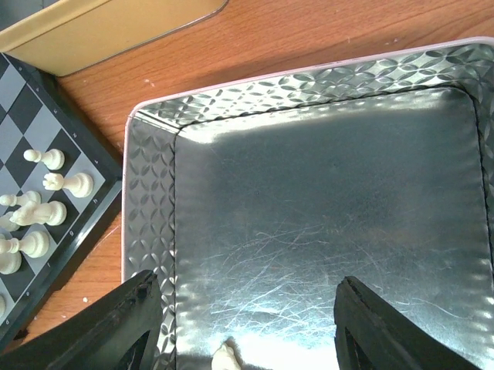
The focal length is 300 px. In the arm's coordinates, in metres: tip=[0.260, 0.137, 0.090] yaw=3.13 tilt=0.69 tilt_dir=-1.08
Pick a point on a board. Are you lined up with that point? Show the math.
Board: pixel (38, 121)
Where the gripper would land if lowered vertically: (304, 256)
Offset right in the image ≈ -0.208 m
Offset up in the image ≈ 0.100 m
Image right, in the arm's axes = (cos(yaw), sin(yaw)) = (cos(3.13), sin(3.13)) = (-1.000, 0.012)
Image up, in the arm's axes = (-sin(yaw), cos(yaw)) = (-0.012, -1.000)
Move = offset right · image right + offset up · image up = -0.208 · (-1.000, 0.012) + 0.100 · (-0.012, -1.000) = (0.207, -0.102) m
New position = tip + move = (0.260, 0.137) + (0.207, -0.102) = (0.467, 0.035) m
Length of the move = √(0.207² + (-0.102)²) = 0.231 m
Lined up (within 0.02 m)? 0.231 ≥ 0.02, so no
